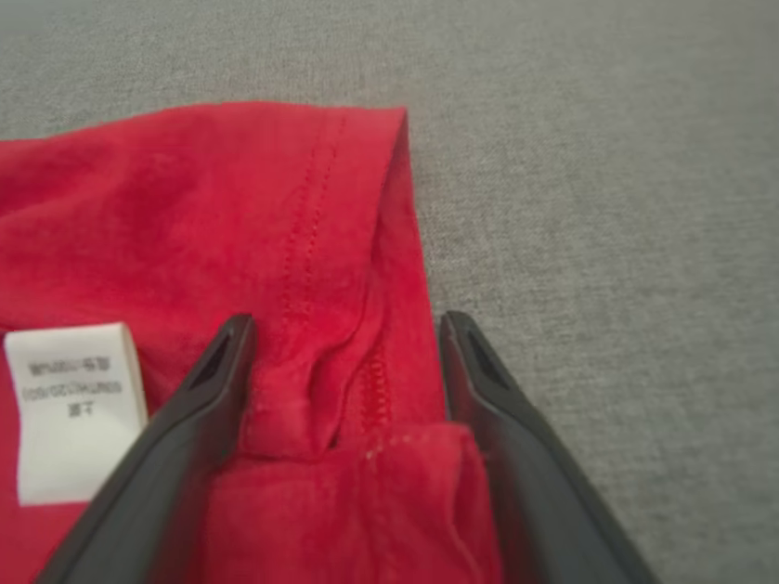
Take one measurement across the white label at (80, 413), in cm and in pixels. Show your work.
Physical size: about 2.3 cm
Edges: (20, 419), (145, 407)
Size in the image = sqrt((145 - 20)^2 + (419 - 407)^2) = 126 px
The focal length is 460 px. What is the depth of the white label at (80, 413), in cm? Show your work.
Distance from the camera = focal length * physical size / size in the image = 460 * 2.3 / 126 = 8.4 cm
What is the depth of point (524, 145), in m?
0.122
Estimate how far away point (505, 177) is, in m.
0.116
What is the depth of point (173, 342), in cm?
9.5
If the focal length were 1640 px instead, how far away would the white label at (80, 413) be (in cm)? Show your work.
Distance from the camera = focal length * physical size / size in the image = 1640 * 2.3 / 126 = 29.9 cm
